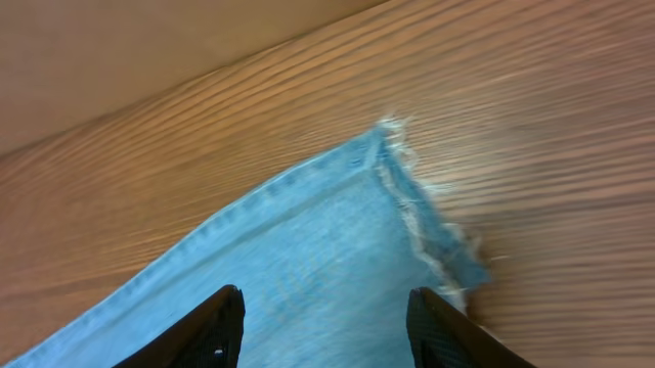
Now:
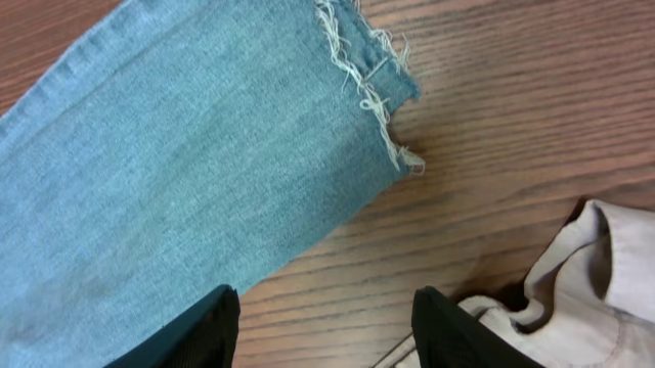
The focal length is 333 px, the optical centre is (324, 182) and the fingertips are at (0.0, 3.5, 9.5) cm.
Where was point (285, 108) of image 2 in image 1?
[375, 282]
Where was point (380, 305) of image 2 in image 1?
out of view
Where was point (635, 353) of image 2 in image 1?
out of view
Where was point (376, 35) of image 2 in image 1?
[450, 229]
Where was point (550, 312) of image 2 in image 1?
out of view
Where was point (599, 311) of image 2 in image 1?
out of view
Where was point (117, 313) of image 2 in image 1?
out of view
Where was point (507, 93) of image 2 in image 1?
[574, 282]
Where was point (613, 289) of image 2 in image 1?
out of view
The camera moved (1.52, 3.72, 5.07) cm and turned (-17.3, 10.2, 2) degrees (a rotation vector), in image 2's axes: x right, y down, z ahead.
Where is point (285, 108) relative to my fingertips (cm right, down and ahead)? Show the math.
In image 1: (375, 282)
Lens distortion: small
Without the rotation = (375, 282) rotated by (17.3, -10.2, -2) degrees = (316, 177)
Shift in y = 177 - 108 = 69 px
Pixels from centre = 177 - 182 = -5 px
Depth = (focal length · move down - pixels from centre · move ahead) / shift = (333 · 3.72 - (-5) · 5.07) / 69 = (1238.76 - (-25.35)) / 69 = 1264.11 / 69 = 18.3 cm
Right of the camera = (x - centre x) · depth / focal length = (285 - 324) · 18.3 / 333 = -2.1 cm
Down from the camera = (y - centre y) · depth / focal length = (108 - 182) · 18.3 / 333 = -4.1 cm
From the fingertips = (right, down, depth) - fingertips = (-2.1, -4.1, 18.3) - (0.0, 3.5, 9.5) = (-2.1, -7.6, 8.8) cm
Would closing now pinch that exact spot? no
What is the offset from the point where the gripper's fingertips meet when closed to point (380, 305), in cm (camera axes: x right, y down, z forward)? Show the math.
In image 1: out of view, so can't triangulate
Depth ≈ 19.4 cm
Right of the camera = (x - centre x) · depth / focal length = (380 - 324) · 19.4 / 333 = 3.3 cm
Down from the camera = (y - centre y) · depth / focal length = (305 - 182) · 19.4 / 333 = 7.2 cm
From the fingertips = (right, down, depth) - fingertips = (3.3, 7.2, 19.4) - (0.0, 3.5, 9.5) = (3.3, 3.7, 9.9) cm
Would closing now pinch that exact spot? no
